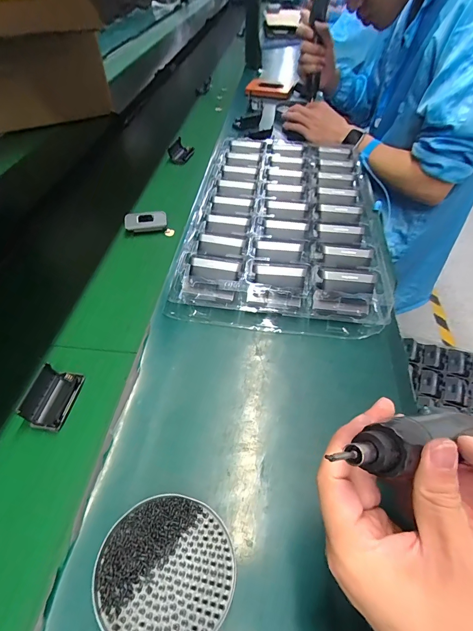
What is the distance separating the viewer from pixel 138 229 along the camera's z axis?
61.8 cm

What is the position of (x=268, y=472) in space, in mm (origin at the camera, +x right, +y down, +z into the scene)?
(33, 163, 317)

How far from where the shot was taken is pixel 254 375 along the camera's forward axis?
0.40 metres

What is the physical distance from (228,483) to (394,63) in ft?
3.04

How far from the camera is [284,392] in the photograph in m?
0.39

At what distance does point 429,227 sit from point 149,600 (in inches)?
34.92

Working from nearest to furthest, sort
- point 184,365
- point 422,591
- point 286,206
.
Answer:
point 422,591
point 184,365
point 286,206

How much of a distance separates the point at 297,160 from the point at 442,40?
27.6cm

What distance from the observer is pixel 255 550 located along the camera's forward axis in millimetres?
267

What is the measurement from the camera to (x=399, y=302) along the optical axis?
104.5 centimetres

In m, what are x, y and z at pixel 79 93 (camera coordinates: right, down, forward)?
(-0.470, -0.648, 1.051)

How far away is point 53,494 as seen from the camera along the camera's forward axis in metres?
0.32

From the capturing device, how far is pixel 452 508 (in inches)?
6.19

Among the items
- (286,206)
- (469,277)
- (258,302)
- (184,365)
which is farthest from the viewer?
(469,277)

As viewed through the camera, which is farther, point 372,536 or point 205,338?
point 205,338

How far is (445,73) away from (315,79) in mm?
378

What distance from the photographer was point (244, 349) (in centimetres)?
43.3

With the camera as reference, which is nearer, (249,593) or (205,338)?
(249,593)

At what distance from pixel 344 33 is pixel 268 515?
161.0 centimetres

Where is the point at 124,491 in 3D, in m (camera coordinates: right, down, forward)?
(-0.111, 0.175, 0.298)

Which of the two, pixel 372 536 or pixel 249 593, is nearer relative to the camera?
pixel 372 536

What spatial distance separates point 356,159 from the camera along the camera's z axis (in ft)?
2.47

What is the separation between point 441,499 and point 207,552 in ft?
0.64
